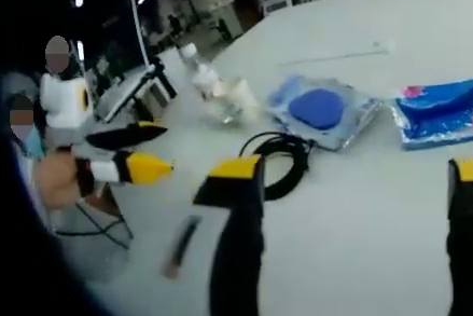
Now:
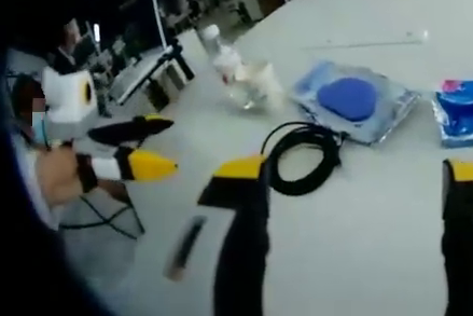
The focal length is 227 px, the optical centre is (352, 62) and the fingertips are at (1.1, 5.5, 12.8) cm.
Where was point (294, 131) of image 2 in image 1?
[268, 140]
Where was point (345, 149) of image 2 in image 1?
[313, 156]
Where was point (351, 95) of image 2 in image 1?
[321, 105]
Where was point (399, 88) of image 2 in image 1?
[363, 97]
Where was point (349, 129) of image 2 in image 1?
[317, 137]
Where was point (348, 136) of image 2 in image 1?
[316, 143]
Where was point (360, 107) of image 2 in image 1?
[328, 116]
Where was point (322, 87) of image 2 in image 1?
[294, 100]
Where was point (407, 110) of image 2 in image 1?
[370, 117]
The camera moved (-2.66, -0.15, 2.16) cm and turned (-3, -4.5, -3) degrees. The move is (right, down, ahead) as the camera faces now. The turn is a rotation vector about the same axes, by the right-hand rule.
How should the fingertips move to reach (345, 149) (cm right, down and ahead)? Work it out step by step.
Match in image 1: (313, 156)
Lens distortion: too large to triangulate
Depth by eye ≈ 27.9 cm
Right of the camera ≈ -0.9 cm
Down from the camera ≈ 11.4 cm
Offset = (right, down, depth) - fingertips = (-0.9, 11.4, 27.9) - (1.1, 5.5, 12.8) = (-2.0, 5.9, 15.1) cm
Between the fingers? no
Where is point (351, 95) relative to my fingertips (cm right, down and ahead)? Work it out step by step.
Match in image 1: (321, 105)
Lens distortion: too large to triangulate
Depth by eye ≈ 34.8 cm
Right of the camera = (x - centre x) × depth / focal length = (351 - 352) × 34.8 / 227 = -0.2 cm
Down from the camera = (y - centre y) × depth / focal length = (95 - 62) × 34.8 / 227 = 5.1 cm
Offset = (right, down, depth) - fingertips = (-0.2, 5.1, 34.8) - (1.1, 5.5, 12.8) = (-1.3, -0.4, 22.0) cm
Between the fingers? no
